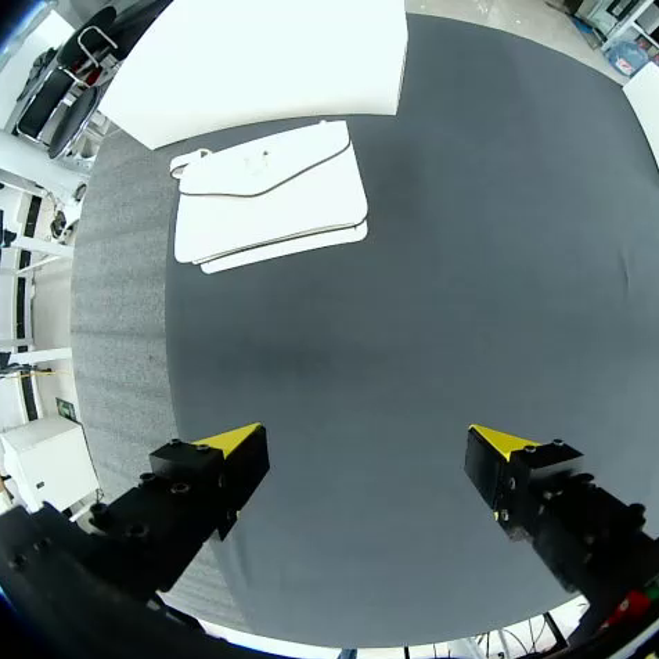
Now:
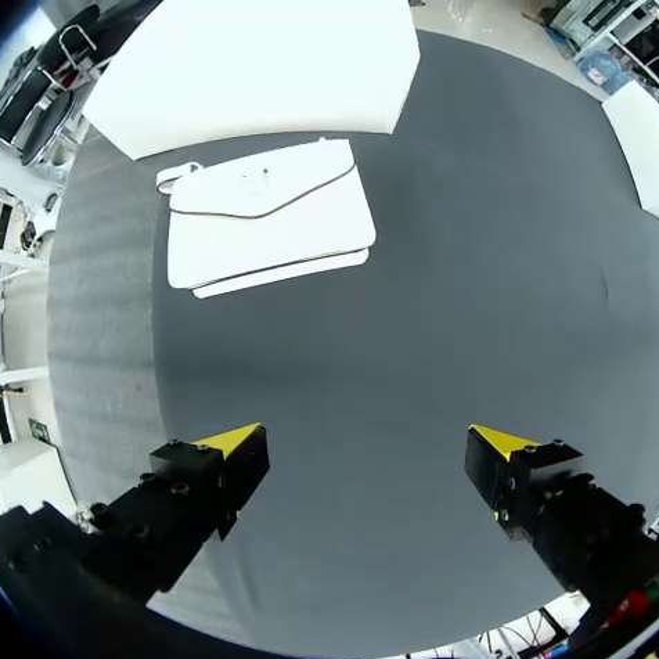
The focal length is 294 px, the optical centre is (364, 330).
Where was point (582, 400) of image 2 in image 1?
[596, 394]
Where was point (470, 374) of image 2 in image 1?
[472, 356]
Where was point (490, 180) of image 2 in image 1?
[498, 159]
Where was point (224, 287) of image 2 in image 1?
[229, 262]
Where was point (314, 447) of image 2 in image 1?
[310, 421]
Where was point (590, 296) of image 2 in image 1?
[607, 283]
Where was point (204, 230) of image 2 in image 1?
[209, 209]
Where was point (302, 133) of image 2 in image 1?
[305, 118]
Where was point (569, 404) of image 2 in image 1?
[582, 397]
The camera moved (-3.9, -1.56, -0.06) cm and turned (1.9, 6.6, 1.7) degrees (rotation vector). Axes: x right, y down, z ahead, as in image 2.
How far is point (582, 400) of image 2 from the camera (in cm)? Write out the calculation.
In image 1: (596, 394)
Lens distortion: too large to triangulate
Depth ~ 35.7 cm
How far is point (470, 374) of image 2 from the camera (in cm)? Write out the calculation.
In image 1: (472, 356)
Lens distortion: small
With the camera's turn undone = (472, 356) rotated by (-1.9, -6.6, -1.7) degrees = (436, 362)
Parallax in x = 436 - 470 = -34 px
Pixels from centre = 436 - 364 = 72 px
Depth = (focal length * move right - pixels from centre * move ahead) / parallax = (294 * (-3.9) - 72 * (-0.06)) / (-34) = (-1146.6 - (-4.32)) / (-34) = -1142.28 / (-34) = 33.6 cm
